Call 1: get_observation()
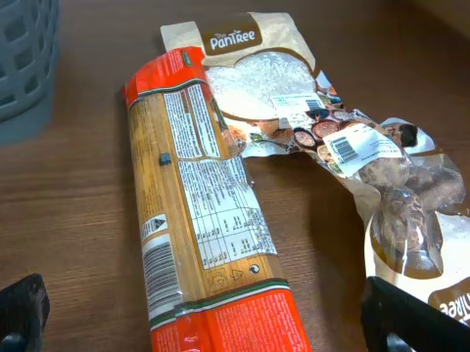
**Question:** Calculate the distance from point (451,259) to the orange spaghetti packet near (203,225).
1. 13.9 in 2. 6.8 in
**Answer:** 2

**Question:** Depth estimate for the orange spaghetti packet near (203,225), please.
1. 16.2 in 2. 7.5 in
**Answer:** 2

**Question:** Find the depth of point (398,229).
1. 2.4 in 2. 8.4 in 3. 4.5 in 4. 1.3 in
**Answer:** 2

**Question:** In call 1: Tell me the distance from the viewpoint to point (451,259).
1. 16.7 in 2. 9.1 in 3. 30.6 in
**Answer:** 2

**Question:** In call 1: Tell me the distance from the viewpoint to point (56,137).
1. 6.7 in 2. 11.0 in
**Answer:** 2

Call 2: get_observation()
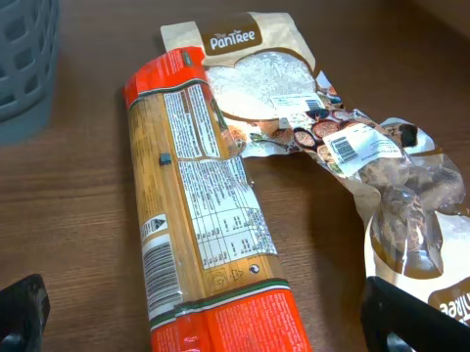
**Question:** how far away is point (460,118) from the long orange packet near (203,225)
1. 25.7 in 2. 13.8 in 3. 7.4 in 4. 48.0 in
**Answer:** 2

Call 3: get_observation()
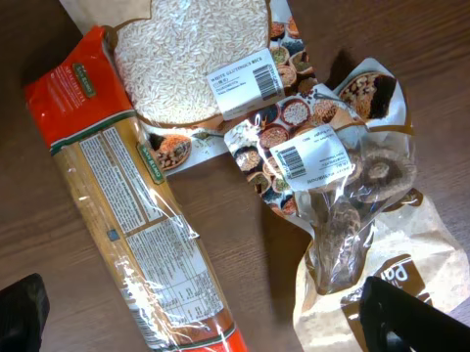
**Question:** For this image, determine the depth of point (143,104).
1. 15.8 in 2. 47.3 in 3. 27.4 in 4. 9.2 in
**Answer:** 4

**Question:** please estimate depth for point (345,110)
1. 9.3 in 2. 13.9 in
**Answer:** 1

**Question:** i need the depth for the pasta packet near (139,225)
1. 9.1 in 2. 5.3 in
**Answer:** 1

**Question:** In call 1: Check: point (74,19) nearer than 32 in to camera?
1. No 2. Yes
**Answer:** 2

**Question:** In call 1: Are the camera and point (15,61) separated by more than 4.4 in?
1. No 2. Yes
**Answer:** 2

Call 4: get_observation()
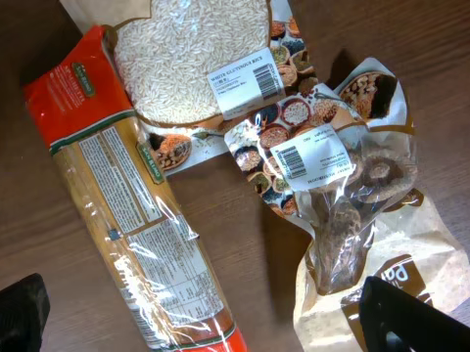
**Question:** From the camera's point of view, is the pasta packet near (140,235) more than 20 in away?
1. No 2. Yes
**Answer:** 1

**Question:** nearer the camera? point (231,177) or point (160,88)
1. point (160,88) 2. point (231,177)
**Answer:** 1

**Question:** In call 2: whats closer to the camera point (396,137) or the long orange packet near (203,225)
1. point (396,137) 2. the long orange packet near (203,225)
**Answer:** 2

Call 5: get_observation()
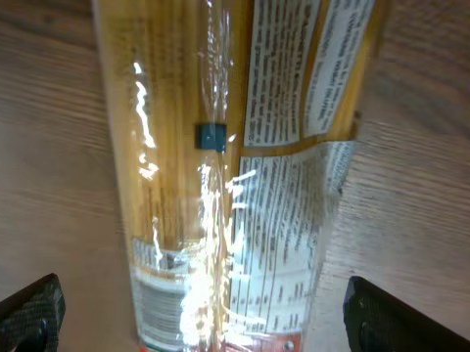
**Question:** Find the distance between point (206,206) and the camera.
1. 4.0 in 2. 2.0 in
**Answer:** 1

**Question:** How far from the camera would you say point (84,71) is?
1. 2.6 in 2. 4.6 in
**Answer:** 2

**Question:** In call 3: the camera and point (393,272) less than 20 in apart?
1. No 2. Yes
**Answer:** 2

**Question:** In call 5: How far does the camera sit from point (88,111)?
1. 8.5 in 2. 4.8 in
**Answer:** 2

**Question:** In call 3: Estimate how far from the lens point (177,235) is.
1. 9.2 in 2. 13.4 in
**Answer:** 1

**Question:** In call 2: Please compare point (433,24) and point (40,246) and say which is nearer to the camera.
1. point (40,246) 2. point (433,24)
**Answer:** 1

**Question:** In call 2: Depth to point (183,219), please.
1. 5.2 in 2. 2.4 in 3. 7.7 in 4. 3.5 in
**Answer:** 3

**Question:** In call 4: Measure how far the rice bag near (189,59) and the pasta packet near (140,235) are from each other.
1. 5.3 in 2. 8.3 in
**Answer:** 1

